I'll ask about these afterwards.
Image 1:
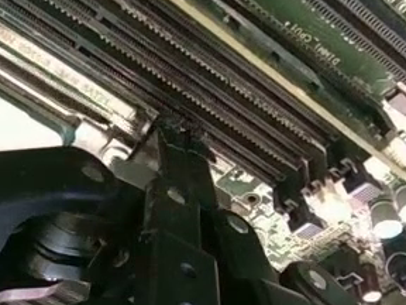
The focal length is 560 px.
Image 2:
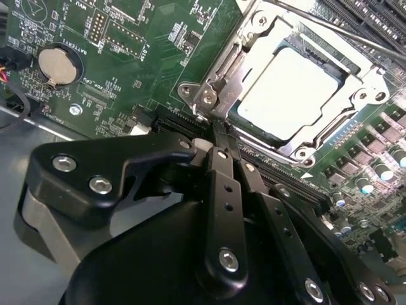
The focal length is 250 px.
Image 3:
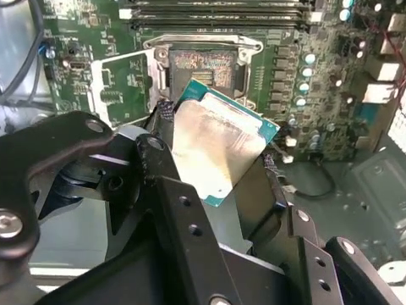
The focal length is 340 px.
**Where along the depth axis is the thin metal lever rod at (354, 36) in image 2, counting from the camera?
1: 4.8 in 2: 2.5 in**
1

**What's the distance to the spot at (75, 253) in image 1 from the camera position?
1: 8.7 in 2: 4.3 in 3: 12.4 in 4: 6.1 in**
2

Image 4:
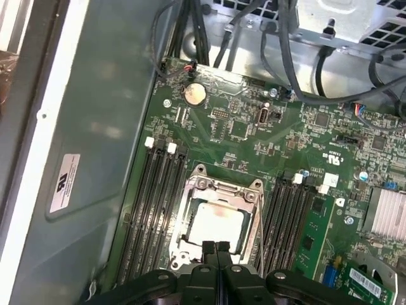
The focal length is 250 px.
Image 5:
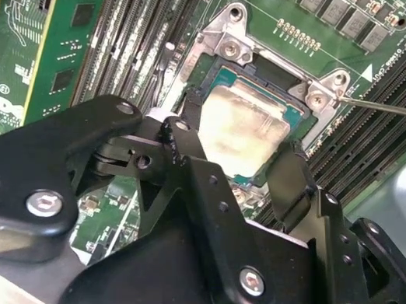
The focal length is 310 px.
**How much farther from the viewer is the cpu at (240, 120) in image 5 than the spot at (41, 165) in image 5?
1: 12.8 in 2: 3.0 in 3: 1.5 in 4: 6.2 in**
2

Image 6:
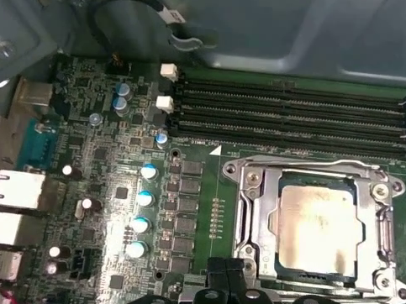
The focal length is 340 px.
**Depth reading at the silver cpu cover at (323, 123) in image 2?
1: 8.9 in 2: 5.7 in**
2

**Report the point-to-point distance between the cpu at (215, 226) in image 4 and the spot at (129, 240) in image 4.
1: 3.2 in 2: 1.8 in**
1

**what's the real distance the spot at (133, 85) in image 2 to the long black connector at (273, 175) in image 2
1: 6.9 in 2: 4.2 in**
2

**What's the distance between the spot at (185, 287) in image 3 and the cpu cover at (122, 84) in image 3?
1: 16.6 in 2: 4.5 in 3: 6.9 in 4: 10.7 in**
4

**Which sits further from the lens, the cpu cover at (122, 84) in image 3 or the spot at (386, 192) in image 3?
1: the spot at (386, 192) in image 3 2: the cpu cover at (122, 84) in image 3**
2

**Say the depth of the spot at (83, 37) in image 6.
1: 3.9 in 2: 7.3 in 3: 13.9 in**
2

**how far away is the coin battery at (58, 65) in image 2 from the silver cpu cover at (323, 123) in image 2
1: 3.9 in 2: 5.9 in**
2

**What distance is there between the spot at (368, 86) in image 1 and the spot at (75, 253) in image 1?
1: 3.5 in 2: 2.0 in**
1

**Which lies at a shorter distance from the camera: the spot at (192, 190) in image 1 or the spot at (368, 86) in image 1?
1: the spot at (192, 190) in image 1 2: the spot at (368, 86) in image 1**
1

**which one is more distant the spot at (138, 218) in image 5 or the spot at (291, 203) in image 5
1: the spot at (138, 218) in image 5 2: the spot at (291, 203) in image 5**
1

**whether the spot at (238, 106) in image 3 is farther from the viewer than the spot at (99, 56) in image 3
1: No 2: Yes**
1

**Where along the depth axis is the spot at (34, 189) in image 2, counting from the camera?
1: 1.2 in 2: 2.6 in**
2

